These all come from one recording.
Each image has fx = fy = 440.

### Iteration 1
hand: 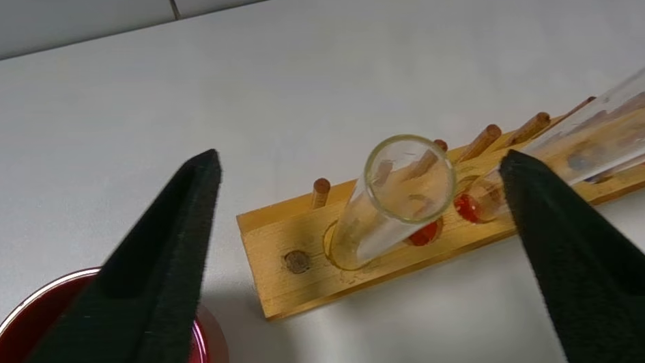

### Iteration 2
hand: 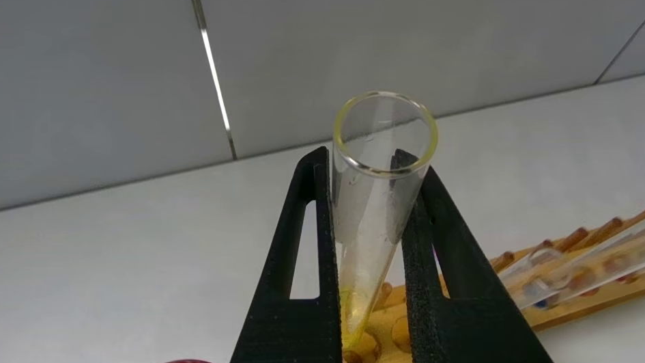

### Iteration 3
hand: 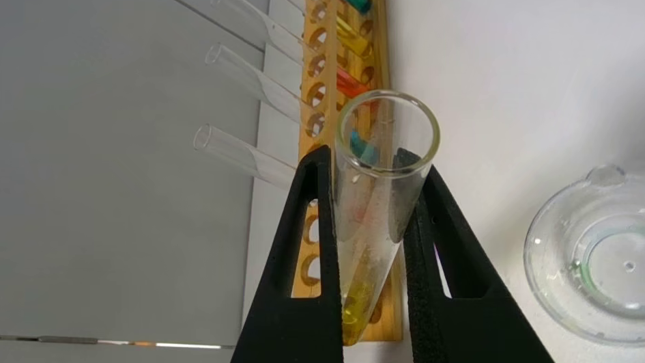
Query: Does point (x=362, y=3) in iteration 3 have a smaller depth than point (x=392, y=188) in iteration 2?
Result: No.
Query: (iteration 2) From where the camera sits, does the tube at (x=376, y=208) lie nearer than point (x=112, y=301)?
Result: Yes.
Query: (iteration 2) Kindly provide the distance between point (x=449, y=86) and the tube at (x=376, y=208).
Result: 319 mm.
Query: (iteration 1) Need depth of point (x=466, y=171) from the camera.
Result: 188 mm.
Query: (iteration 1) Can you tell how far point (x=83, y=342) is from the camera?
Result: 69 mm.
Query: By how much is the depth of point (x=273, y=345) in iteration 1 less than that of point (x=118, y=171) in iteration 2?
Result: 130 mm.
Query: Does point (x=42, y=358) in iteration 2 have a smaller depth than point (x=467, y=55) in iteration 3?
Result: Yes.
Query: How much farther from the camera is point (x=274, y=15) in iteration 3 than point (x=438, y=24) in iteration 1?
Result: 308 mm.
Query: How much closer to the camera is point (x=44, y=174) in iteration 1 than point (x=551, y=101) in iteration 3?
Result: 41 mm.
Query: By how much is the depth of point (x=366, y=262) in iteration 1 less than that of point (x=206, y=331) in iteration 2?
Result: 171 mm.
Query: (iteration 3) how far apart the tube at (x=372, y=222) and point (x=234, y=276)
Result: 410 mm.
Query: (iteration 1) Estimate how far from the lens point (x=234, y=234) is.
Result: 261 mm.
